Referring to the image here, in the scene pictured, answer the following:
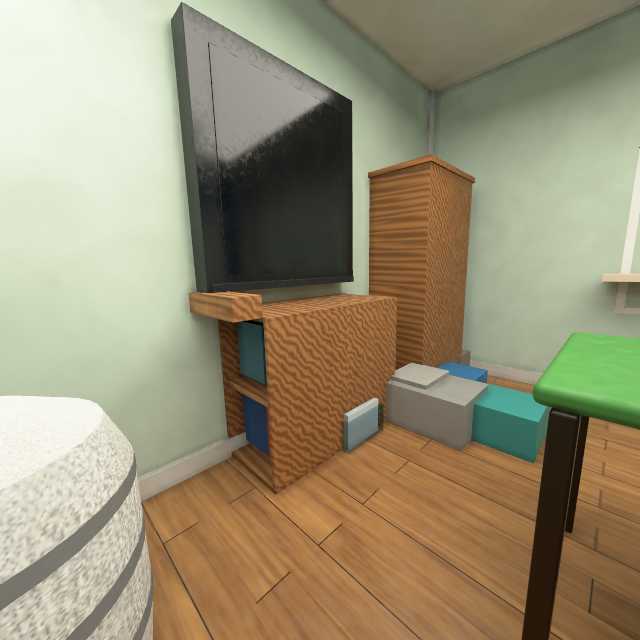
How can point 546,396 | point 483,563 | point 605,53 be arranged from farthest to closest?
1. point 605,53
2. point 483,563
3. point 546,396

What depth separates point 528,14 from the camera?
1972 millimetres

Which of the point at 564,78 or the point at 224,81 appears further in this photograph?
the point at 564,78

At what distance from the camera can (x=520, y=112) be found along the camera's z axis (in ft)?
7.96

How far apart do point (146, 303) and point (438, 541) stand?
156.4cm

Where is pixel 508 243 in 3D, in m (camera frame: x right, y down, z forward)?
(1.660, -0.673, 2.611)

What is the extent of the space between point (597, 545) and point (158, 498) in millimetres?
1834

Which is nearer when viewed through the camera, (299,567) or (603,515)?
(299,567)

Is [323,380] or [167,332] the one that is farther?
[323,380]

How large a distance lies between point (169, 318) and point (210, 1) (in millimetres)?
1494

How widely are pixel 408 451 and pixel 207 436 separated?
113.4 cm

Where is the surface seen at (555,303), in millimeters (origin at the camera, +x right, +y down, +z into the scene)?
(1935, -136, 2437)

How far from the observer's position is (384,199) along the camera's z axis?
7.477 feet

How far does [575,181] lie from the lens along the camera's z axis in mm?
2249

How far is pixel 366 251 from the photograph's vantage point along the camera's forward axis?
7.948 ft

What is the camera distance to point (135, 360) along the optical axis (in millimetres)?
1328

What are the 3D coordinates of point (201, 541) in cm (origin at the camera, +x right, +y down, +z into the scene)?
(-47.0, 87.8, 117.5)

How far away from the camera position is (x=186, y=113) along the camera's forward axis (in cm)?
129.1

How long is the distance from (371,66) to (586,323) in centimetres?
256.8

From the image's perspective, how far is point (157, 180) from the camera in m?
1.31

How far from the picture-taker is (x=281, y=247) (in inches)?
65.15

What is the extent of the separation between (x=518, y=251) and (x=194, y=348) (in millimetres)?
2687

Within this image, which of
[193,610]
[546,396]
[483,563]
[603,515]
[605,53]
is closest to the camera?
[546,396]
